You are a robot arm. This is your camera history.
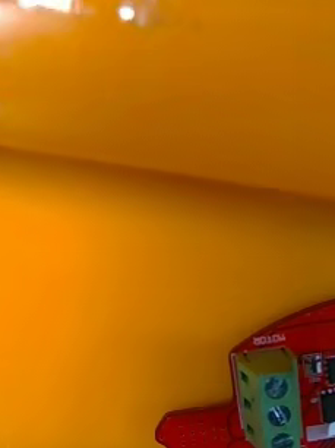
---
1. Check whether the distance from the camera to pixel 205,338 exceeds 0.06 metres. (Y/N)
Y
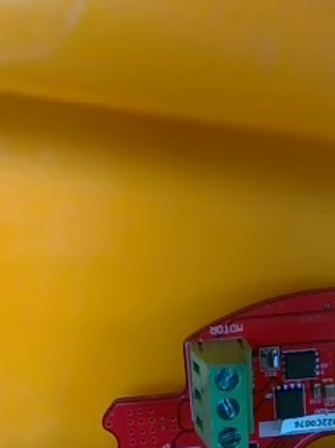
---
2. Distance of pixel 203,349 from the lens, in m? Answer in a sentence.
Seen from the camera, pixel 203,349 lies at a depth of 0.104 metres.
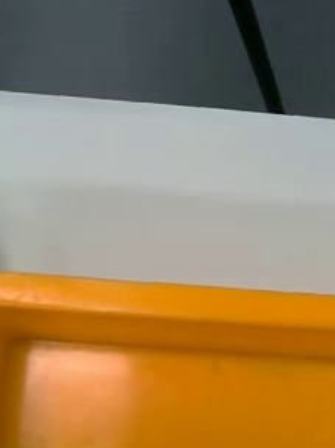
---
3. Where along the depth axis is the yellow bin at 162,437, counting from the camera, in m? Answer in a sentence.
In this image, the depth of the yellow bin at 162,437 is roughly 0.283 metres.
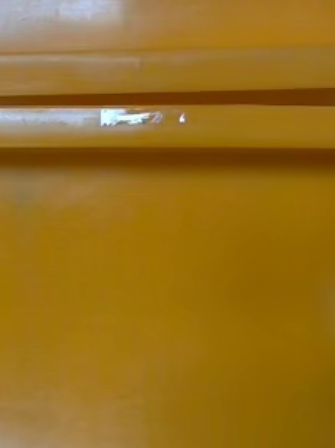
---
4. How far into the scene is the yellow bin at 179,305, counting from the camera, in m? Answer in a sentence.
The camera is separated from the yellow bin at 179,305 by 0.294 metres.
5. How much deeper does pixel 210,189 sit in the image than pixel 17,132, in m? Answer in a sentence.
Along the optical axis, pixel 210,189 lies beyond pixel 17,132 by 0.068 metres.
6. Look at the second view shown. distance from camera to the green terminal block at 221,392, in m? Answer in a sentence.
Relative to the camera, the green terminal block at 221,392 sits at a depth of 0.097 metres.
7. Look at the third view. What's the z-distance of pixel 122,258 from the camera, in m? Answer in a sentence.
From the lens, pixel 122,258 is about 0.318 metres away.
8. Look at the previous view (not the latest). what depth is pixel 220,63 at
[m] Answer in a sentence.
The estimated depth of pixel 220,63 from the camera is 1.148 metres.
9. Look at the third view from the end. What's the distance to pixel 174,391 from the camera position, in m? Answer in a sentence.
The depth at pixel 174,391 is 0.113 metres.
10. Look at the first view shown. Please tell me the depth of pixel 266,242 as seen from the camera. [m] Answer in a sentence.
The distance from the camera to pixel 266,242 is 0.106 metres.
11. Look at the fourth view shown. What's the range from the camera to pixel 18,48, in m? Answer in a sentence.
The camera sees pixel 18,48 at a depth of 0.274 metres.
